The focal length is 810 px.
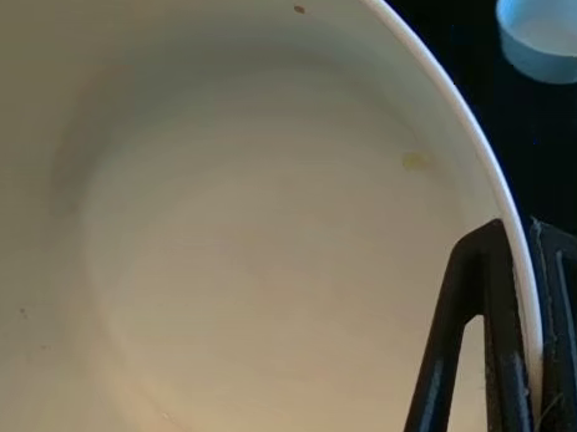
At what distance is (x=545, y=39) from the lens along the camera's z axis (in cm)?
78.5

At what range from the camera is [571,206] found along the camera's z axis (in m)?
0.665

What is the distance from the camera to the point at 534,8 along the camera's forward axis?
791 mm

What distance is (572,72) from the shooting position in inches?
29.00

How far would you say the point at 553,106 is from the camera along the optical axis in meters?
0.743
